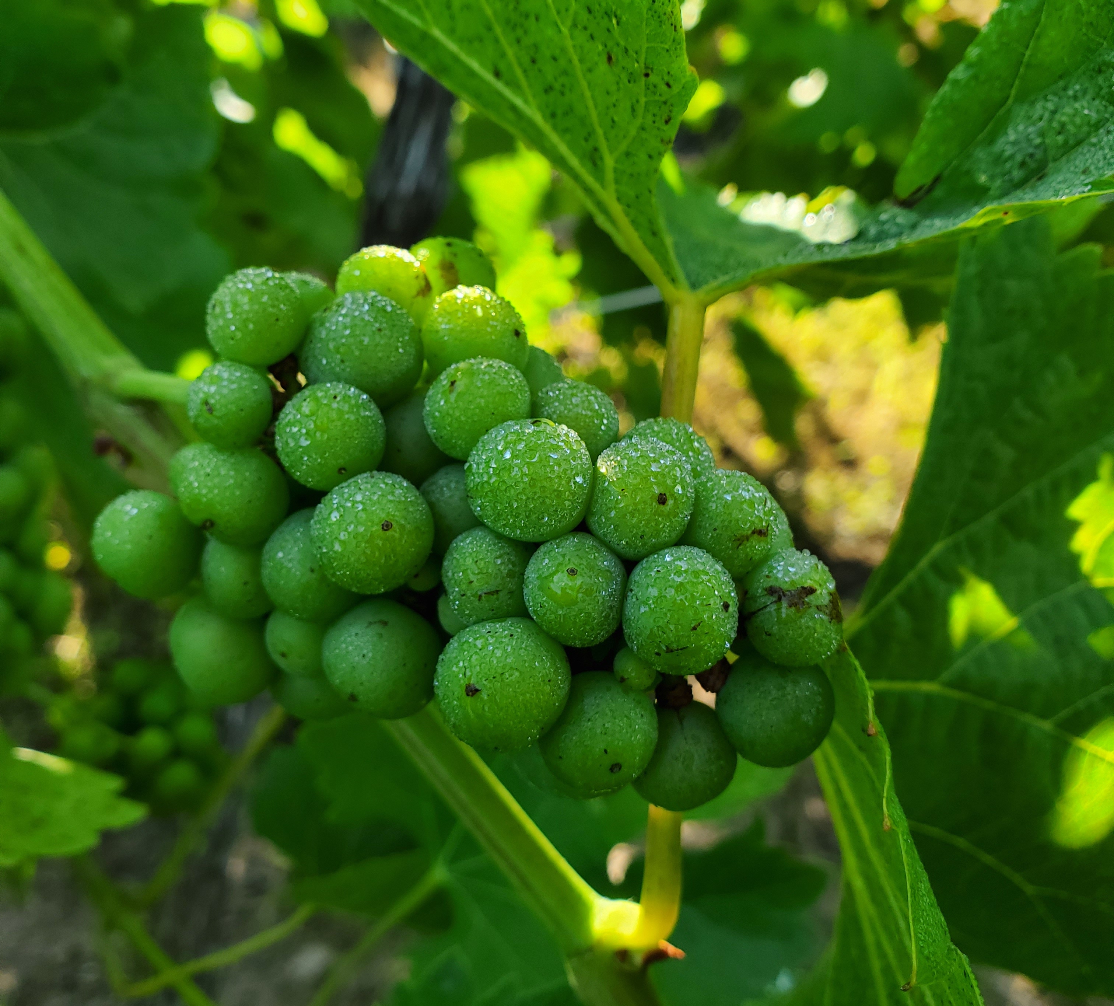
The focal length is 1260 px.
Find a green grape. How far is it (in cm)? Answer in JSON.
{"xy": [501, 684], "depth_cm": 11.6}
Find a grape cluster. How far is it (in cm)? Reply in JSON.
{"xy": [471, 539], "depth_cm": 12.5}
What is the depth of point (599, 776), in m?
0.121
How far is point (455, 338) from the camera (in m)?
0.133
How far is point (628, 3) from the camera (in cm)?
12.9
